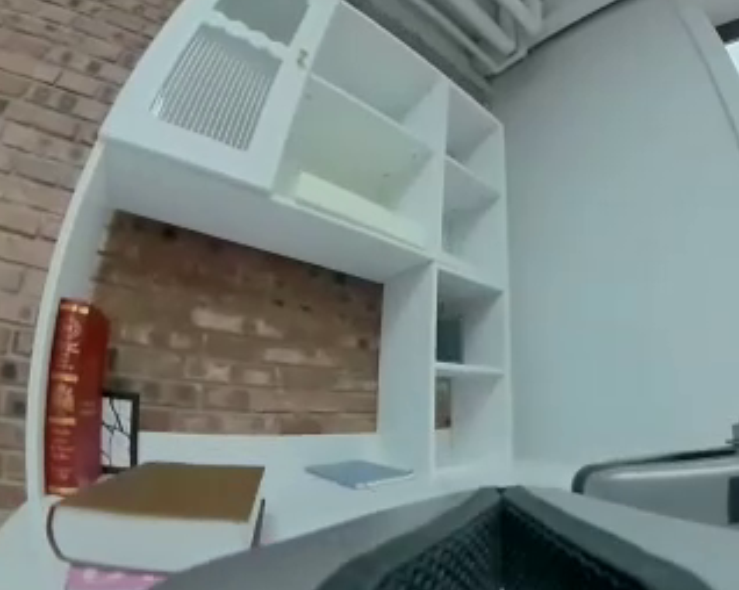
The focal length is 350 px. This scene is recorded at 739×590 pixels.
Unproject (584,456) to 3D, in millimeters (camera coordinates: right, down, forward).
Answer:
(657, 529, 906)

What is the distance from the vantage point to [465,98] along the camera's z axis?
110.1cm

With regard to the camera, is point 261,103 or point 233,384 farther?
point 233,384

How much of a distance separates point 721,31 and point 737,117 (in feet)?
2.746

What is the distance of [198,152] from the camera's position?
0.591m

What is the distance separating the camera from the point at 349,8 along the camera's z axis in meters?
0.877

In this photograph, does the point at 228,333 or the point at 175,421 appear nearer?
the point at 175,421

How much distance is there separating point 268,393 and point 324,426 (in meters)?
0.173

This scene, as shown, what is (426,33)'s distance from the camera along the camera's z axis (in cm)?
155.5

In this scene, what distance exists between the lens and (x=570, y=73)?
1.366 m

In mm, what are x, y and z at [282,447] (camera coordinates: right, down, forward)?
(-213, 341, 800)

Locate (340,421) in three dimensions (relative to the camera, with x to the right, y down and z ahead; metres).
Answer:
(-0.091, 0.345, 0.967)

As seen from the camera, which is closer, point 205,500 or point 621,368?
point 205,500

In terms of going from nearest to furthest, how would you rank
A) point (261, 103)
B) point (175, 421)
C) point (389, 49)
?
1. point (261, 103)
2. point (175, 421)
3. point (389, 49)

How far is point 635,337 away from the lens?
868mm

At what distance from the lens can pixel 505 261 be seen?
1.036 m

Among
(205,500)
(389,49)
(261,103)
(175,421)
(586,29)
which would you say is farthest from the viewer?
(586,29)

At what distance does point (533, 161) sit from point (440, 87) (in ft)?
2.032

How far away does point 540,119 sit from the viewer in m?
1.445

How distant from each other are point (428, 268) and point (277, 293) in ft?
1.301

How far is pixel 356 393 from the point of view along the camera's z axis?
1.010 metres

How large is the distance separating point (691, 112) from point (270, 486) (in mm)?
1683

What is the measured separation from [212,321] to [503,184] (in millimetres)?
961
